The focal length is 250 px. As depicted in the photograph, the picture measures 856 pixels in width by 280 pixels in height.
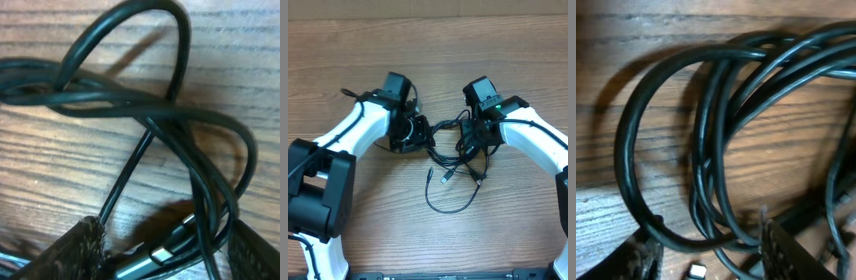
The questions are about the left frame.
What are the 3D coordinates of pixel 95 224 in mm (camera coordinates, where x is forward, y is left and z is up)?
(89, 15, -29)

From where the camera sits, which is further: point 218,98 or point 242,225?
point 218,98

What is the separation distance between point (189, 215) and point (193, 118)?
4.9cm

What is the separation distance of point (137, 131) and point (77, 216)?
59 millimetres

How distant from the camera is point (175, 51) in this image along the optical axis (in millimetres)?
111

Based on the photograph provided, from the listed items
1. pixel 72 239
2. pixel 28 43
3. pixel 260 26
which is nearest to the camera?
pixel 72 239

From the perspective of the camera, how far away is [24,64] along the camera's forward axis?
124 millimetres

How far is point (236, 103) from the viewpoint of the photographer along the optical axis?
110 millimetres

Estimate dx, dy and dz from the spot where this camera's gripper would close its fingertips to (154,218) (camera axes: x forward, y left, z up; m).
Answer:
(0.036, 0.003, -0.006)

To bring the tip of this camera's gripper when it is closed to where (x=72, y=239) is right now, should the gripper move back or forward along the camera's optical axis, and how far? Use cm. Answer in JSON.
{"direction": "back", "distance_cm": 1.8}

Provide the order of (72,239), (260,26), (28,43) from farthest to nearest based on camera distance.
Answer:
1. (28,43)
2. (260,26)
3. (72,239)

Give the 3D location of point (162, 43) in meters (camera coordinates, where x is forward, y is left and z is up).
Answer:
(0.112, -0.010, 0.043)

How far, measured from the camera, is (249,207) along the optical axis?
0.388 ft

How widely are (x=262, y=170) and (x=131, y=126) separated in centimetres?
6.5

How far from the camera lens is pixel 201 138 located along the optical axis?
117mm

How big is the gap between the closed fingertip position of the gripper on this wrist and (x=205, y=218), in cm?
2.8

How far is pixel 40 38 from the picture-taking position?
0.12 meters

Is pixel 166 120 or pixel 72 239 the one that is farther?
pixel 166 120

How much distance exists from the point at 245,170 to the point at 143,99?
0.06 metres

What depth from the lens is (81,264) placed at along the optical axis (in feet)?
0.24

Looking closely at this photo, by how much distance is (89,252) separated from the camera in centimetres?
7.9

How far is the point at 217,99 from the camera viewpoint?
0.365 ft

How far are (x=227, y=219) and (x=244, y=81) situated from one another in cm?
6.7

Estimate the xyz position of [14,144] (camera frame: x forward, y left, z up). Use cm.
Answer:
(14.0, 6.5, -0.2)

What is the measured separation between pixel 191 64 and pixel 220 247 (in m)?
0.09

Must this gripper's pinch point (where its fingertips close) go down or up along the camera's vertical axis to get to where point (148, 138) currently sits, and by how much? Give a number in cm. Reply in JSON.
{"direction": "up", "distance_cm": 3.5}
